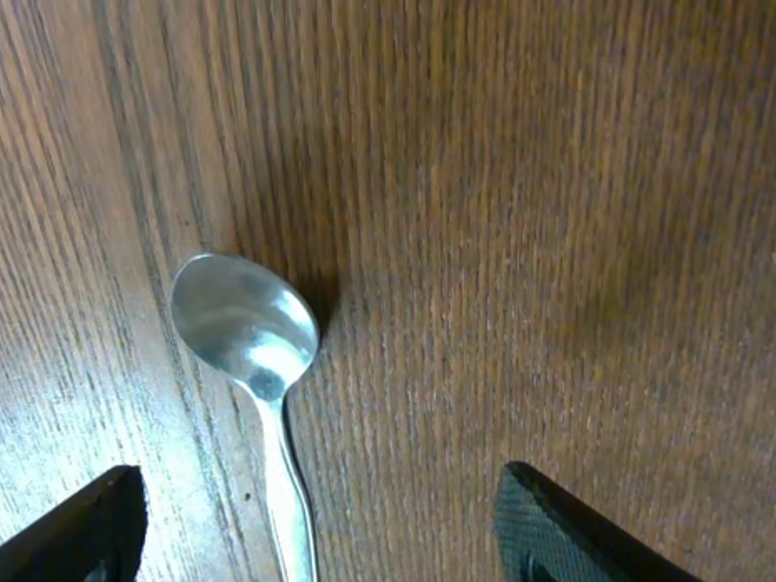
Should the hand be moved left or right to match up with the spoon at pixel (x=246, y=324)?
Left, that's it.

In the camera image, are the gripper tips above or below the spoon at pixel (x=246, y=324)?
In the camera image, the gripper tips are below the spoon at pixel (x=246, y=324).

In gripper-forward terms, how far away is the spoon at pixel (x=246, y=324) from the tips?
Close to 0.9 in.

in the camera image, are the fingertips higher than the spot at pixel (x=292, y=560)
Yes.

